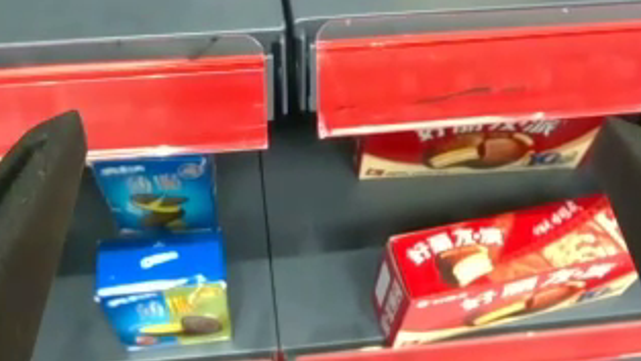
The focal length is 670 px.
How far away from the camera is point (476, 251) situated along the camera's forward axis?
537mm

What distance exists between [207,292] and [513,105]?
12.49 inches

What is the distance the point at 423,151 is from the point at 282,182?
147mm

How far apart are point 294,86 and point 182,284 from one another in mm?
279

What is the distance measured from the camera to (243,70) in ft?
0.804

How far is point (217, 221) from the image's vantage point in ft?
2.095

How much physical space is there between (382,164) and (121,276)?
30.0 centimetres

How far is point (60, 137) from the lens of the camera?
4.35 inches

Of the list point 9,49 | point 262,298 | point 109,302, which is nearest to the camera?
point 9,49

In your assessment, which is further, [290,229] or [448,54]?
[290,229]

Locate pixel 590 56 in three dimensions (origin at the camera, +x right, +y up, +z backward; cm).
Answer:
(10.6, 4.9, -26.3)

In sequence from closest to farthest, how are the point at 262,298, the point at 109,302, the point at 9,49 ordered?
1. the point at 9,49
2. the point at 109,302
3. the point at 262,298

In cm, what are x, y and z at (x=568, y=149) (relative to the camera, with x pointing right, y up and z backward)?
(25.6, 3.2, -69.6)

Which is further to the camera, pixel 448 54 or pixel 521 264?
pixel 521 264

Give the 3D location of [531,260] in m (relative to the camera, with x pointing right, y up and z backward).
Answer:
(0.167, -0.063, -0.536)

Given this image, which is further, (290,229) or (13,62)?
(290,229)

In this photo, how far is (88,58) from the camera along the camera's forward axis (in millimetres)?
243

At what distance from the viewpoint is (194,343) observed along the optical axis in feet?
1.923

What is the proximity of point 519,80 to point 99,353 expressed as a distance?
1.512ft

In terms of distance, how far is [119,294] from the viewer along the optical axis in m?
0.495

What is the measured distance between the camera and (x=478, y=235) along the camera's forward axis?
0.544 metres

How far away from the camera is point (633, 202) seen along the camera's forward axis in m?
0.115

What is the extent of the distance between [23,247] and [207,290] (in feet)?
1.397
